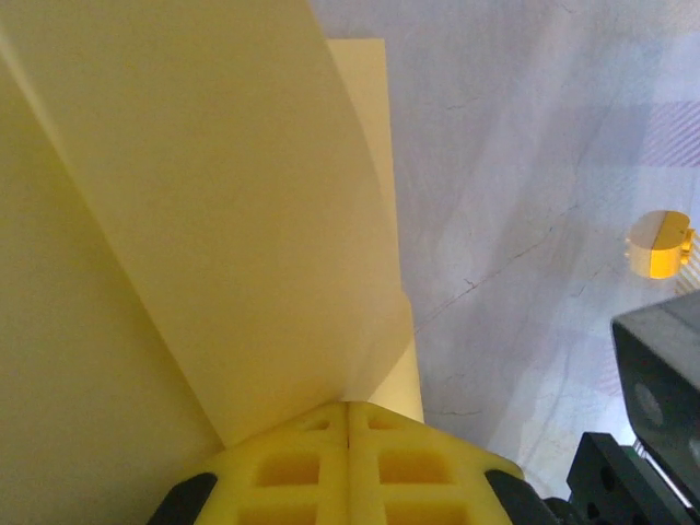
the small orange-yellow block at (660, 243) distance to camera (inches) ... 14.6
the paper at (219, 219)–the small orange-yellow block at (660, 243) distance (inches) ... 16.8
the paper at (219, 219) depth from viewpoint (inches) ... 2.5
